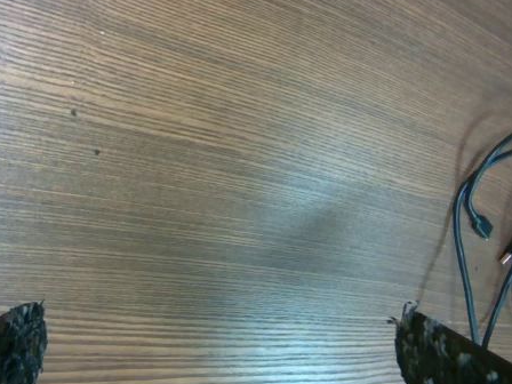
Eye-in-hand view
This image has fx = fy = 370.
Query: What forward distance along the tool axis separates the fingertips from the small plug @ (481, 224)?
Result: 24.0 centimetres
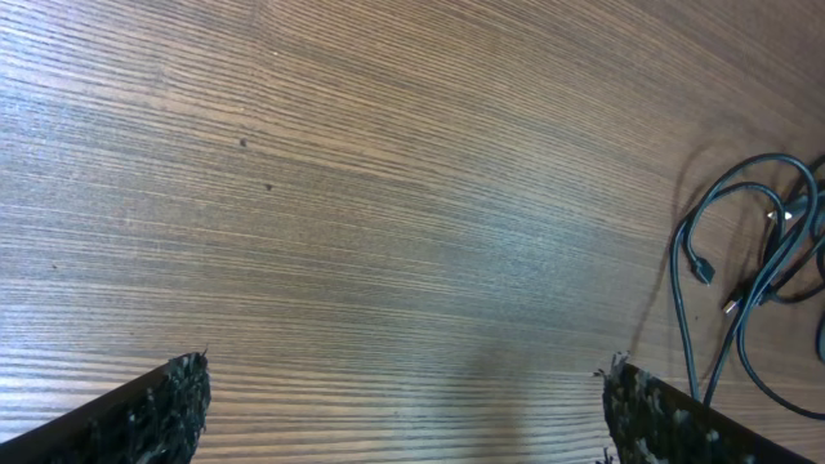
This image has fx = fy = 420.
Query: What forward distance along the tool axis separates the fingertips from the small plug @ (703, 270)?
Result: 23.8 centimetres
